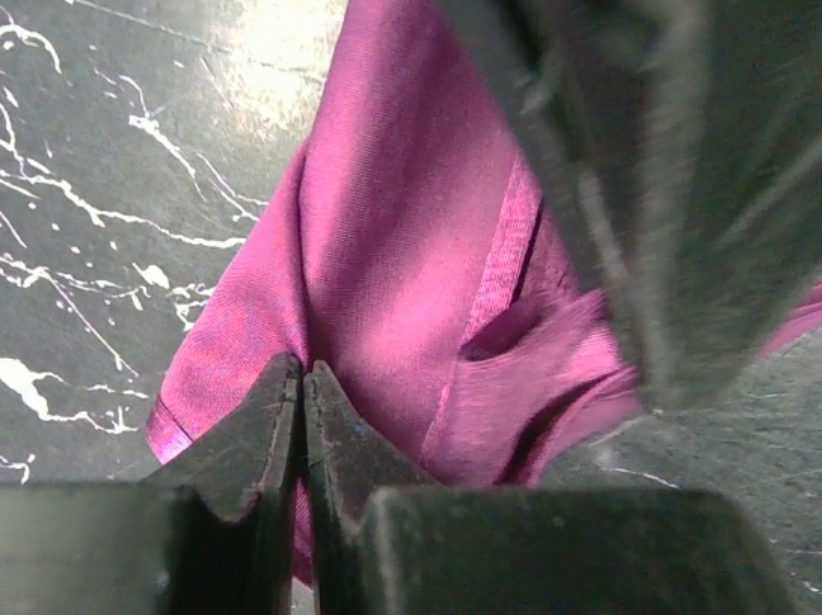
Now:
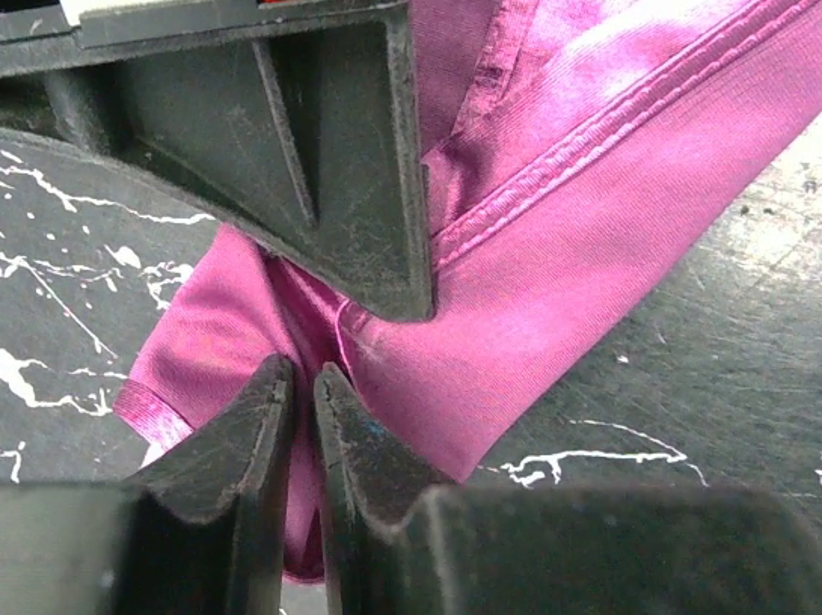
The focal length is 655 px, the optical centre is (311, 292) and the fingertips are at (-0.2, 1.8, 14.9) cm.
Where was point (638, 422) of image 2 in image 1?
[669, 473]
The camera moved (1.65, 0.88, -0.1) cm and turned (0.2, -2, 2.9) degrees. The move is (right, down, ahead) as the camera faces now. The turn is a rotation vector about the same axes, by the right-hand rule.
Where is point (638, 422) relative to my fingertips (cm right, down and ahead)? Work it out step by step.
In image 1: (669, 473)
Lens distortion: small
Corrected for the turn = (669, 473) rotated by (-0.2, 2, -2.9) degrees = (709, 460)
Disparity in x = 709 - 638 = 71 px
Pixels from centre = 709 - 311 = 398 px
Depth = (focal length * move right - pixels from centre * move ahead) / disparity = (655 * 1.65 - 398 * (-0.1)) / 71 = (1080.75 - (-39.8)) / 71 = 1120.55 / 71 = 15.8 cm
Right of the camera = (x - centre x) * depth / focal length = (638 - 311) * 15.8 / 655 = 7.9 cm
Down from the camera = (y - centre y) * depth / focal length = (422 - 292) * 15.8 / 655 = 3.1 cm
From the fingertips = (right, down, depth) - fingertips = (7.9, 3.1, 15.8) - (-0.2, 1.8, 14.9) = (8.1, 1.3, 0.9) cm
Would closing now pinch that exact spot? no
